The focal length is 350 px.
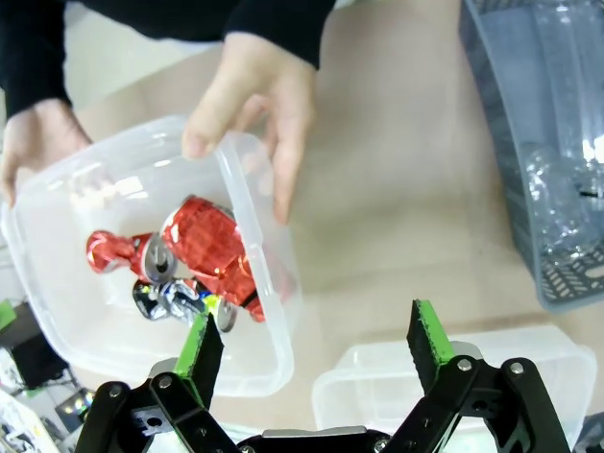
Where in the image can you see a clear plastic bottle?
[563,178]

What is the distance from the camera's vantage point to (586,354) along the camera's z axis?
0.25 meters

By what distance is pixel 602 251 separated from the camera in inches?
11.26

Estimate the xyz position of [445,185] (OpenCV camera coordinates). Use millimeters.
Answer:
(158, -46, 362)

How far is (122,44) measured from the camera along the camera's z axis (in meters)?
1.42

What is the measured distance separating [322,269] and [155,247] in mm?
205

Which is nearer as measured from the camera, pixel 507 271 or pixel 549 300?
pixel 549 300

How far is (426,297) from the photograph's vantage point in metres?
0.40

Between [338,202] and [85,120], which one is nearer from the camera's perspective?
[338,202]

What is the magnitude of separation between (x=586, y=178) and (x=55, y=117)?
0.59m

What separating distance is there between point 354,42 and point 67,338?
49.0cm

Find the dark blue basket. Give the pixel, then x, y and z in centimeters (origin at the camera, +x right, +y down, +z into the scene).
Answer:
(572, 274), at (27.3, 4.6, 27.4)

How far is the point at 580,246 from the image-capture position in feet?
1.04

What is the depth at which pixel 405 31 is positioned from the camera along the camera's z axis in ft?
1.10

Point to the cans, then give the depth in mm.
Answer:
(209, 242), 277 mm

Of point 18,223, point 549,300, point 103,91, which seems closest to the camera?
point 549,300

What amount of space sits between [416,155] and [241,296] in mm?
237

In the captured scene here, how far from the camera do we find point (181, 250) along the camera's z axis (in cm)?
27.4

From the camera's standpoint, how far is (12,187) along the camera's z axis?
0.888 ft

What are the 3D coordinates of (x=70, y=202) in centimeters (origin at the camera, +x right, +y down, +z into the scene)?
(-27.5, -2.9, 35.1)
